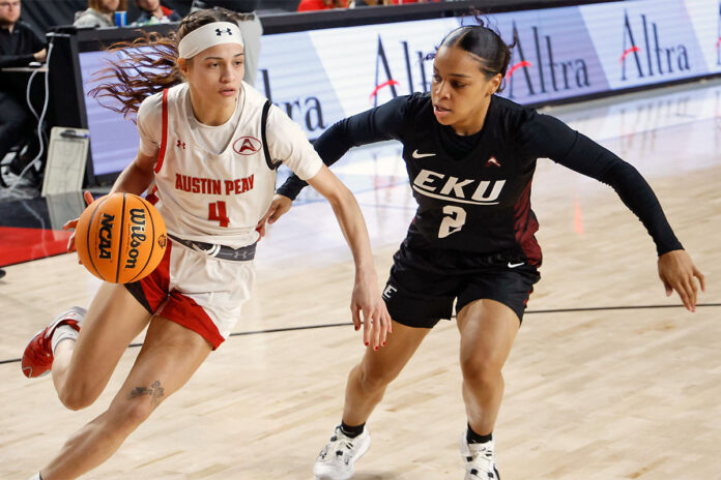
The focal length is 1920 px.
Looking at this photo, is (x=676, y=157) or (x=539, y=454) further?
(x=676, y=157)

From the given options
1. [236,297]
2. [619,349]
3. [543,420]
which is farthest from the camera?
[619,349]

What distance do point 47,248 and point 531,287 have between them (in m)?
7.76

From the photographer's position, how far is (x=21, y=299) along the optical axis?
11626mm

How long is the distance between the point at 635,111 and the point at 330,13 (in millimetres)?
6379

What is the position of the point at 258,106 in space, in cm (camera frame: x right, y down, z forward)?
(-34, -45, 639)

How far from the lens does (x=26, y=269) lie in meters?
13.0

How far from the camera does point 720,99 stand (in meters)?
28.1

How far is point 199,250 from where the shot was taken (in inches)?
255

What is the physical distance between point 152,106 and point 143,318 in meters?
0.71

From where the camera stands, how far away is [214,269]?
257 inches

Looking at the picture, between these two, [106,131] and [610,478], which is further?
[106,131]

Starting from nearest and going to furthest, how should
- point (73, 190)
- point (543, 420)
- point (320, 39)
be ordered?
point (543, 420) < point (73, 190) < point (320, 39)

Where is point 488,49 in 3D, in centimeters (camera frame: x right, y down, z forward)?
(43, -64, 646)

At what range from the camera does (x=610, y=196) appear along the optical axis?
54.5 feet

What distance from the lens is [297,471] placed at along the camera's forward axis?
277 inches

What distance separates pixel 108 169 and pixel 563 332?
8.44 meters

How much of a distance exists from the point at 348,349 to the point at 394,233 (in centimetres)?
470

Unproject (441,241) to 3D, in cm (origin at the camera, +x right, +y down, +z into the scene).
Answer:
(29, 1, 677)

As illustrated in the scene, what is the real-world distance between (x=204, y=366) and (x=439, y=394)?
1.42 m

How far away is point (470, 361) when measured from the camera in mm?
6260

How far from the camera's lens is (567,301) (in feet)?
36.2

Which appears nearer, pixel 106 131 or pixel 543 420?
pixel 543 420
